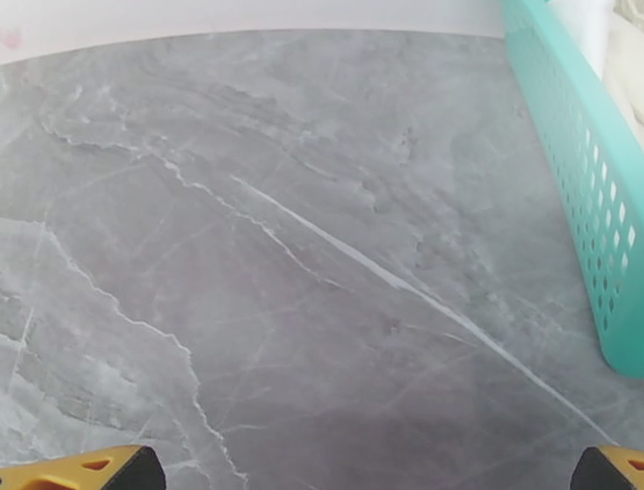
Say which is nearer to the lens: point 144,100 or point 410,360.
point 410,360

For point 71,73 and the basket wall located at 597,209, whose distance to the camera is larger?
point 71,73

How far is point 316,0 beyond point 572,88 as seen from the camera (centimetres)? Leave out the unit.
25.0

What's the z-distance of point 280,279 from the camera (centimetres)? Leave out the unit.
22.7

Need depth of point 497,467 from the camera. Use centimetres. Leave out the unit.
16.0

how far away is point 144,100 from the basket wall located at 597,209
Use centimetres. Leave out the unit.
31.6

